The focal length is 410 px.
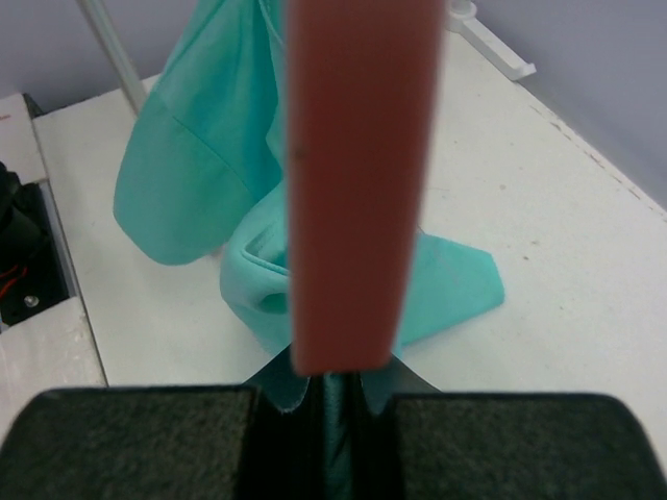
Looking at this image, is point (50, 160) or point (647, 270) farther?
point (50, 160)

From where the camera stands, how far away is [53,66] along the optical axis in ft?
2.074

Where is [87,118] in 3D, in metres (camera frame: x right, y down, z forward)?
(-0.396, -0.215, 0.630)

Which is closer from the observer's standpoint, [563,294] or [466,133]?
[563,294]

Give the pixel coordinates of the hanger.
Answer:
(361, 177)

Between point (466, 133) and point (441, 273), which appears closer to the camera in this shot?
point (441, 273)

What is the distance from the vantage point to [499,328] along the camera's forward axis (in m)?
0.465

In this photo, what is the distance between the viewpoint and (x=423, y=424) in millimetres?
32

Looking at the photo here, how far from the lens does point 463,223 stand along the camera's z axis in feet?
1.744

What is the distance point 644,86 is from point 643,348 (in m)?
0.337

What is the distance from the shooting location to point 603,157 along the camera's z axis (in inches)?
22.95

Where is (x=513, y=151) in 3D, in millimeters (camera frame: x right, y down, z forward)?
(248, -152, 589)

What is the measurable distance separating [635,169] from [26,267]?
81.3 centimetres

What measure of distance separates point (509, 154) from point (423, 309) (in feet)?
0.923

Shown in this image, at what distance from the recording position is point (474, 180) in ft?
1.852

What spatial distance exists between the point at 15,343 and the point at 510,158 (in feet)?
2.179

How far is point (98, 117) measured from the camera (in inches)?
24.84

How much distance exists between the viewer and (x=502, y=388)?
0.434 meters
